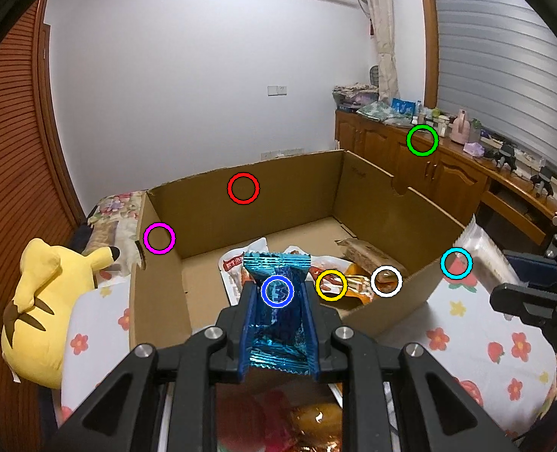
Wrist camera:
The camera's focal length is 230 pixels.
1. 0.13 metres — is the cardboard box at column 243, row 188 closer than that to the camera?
no
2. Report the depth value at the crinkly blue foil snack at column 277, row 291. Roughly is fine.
Approximately 0.11 metres.
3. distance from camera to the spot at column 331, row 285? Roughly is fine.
Looks like 0.26 metres.
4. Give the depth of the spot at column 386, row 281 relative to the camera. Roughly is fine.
Roughly 0.25 metres from the viewpoint.
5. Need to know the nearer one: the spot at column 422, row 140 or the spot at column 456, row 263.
The spot at column 456, row 263 sits closer.
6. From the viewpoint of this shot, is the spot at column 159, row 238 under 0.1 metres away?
no
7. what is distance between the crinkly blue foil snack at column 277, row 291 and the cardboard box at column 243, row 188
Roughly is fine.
They're about 0.22 metres apart.
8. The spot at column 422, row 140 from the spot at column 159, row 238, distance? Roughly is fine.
About 1.52 metres, straight-line.
